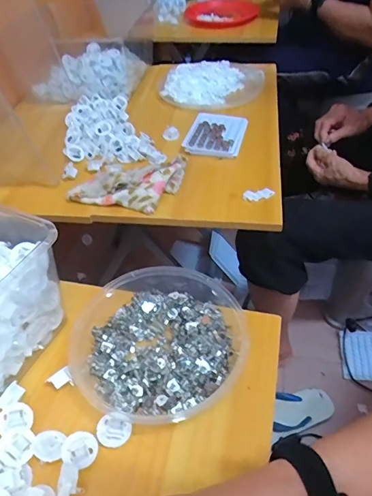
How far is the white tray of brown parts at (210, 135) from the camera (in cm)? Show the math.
Opposite edges: (185, 136), (244, 135)
Physical size ≈ 11.3 cm
Apparent size = sqrt((244 - 185)^2 + (136 - 135)^2) = 59 px
Focal length ≈ 390 px
Distance from the camera = focal length * physical size / apparent size = 390 * 11.3 / 59 = 74.7 cm
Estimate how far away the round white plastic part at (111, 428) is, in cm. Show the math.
Opposite edges: (96, 431), (131, 431)
Physical size ≈ 3.5 cm
Apparent size = 131 - 96 = 35 px
Distance from the camera = focal length * physical size / apparent size = 390 * 3.5 / 35 = 39.0 cm
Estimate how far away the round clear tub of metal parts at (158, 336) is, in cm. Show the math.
Opposite edges: (69, 345), (249, 345)
Physical size ≈ 20.2 cm
Apparent size = 249 - 69 = 180 px
Distance from the camera = focal length * physical size / apparent size = 390 * 20.2 / 180 = 43.8 cm
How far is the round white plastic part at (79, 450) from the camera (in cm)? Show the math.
Opposite edges: (80, 431), (79, 470)
Physical size ≈ 3.7 cm
Apparent size = sqrt((80 - 79)^2 + (470 - 431)^2) = 39 px
Distance from the camera = focal length * physical size / apparent size = 390 * 3.7 / 39 = 37.0 cm
